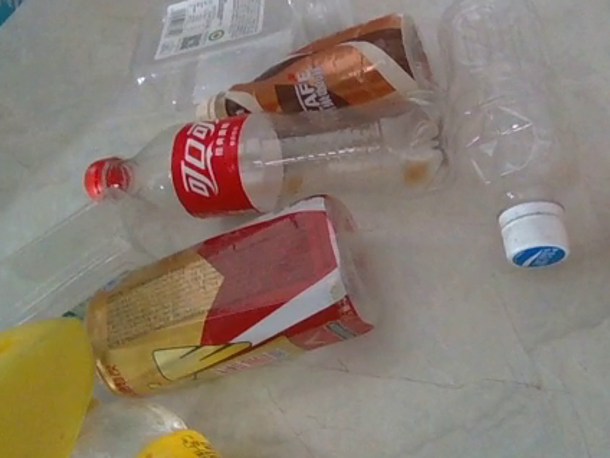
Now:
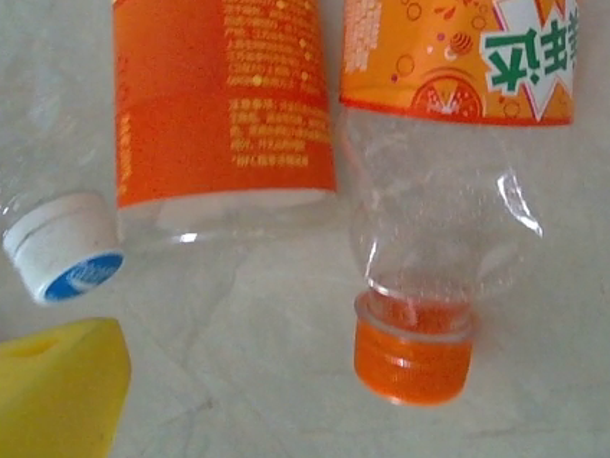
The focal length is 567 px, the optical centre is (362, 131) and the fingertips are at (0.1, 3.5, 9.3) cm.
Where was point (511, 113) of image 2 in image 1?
out of view
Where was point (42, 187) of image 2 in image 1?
[540, 193]
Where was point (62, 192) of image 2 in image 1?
[554, 203]
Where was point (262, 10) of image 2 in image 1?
out of view
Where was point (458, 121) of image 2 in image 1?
out of view
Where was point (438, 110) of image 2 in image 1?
out of view
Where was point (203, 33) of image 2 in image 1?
out of view
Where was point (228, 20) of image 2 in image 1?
out of view
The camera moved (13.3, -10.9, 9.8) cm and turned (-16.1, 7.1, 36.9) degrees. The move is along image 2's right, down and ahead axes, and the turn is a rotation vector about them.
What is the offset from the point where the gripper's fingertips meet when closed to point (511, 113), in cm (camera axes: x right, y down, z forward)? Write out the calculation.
Match in image 1: out of view, so can't triangulate
Depth by eye ≈ 11.1 cm
Right of the camera = (x - centre x) * depth / focal length = (511 - 362) * 11.1 / 567 = 2.9 cm
Down from the camera = (y - centre y) * depth / focal length = (113 - 131) * 11.1 / 567 = -0.4 cm
Offset = (right, down, depth) - fingertips = (2.9, -0.4, 11.1) - (0.1, 3.5, 9.3) = (2.8, -3.9, 1.8) cm
If I closed now, would that point be between the fingertips? no
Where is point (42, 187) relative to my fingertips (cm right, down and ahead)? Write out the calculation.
Match in image 1: (540, 193)
Lens distortion: small
With the camera's turn undone = (540, 193) rotated by (16.1, -7.1, -36.9) degrees = (426, -55)
Disparity in x = 426 - 42 = 384 px
Pixels from centre = 426 - 362 = 64 px
Depth = (focal length * move right - pixels from centre * move ahead) / disparity = (567 * 13.3 - 64 * 9.8) / 384 = (7541.1 - 627.2) / 384 = 6913.9 / 384 = 18.0 cm
Right of the camera = (x - centre x) * depth / focal length = (42 - 362) * 18.0 / 567 = -10.2 cm
Down from the camera = (y - centre y) * depth / focal length = (187 - 131) * 18.0 / 567 = 1.8 cm
Offset = (right, down, depth) - fingertips = (-10.2, 1.8, 18.0) - (0.1, 3.5, 9.3) = (-10.3, -1.7, 8.7) cm
If I closed now, would that point be between the fingertips? no
